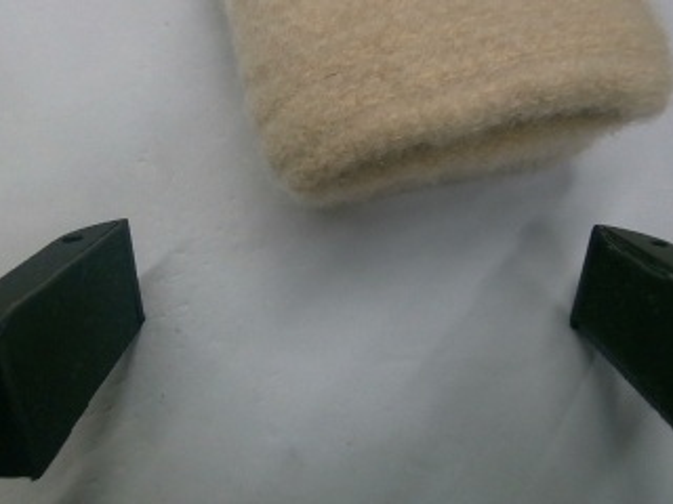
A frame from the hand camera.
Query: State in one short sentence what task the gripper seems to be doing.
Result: The gripper seems to be moving in to pick up a soft item.
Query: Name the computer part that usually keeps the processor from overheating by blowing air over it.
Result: the cooling fan
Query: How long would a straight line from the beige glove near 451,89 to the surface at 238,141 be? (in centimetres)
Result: 5.9
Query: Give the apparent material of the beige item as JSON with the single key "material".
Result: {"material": "knitted fabric"}
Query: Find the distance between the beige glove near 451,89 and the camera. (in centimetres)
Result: 7.5
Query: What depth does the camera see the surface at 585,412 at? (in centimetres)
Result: 9.1
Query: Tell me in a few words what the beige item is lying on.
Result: a plain white surface
